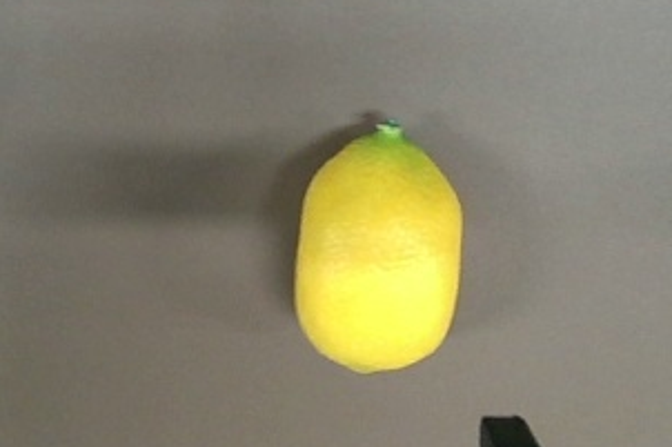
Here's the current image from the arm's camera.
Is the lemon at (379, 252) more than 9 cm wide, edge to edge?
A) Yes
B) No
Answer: B
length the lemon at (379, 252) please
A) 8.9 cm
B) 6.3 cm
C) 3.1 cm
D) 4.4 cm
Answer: A
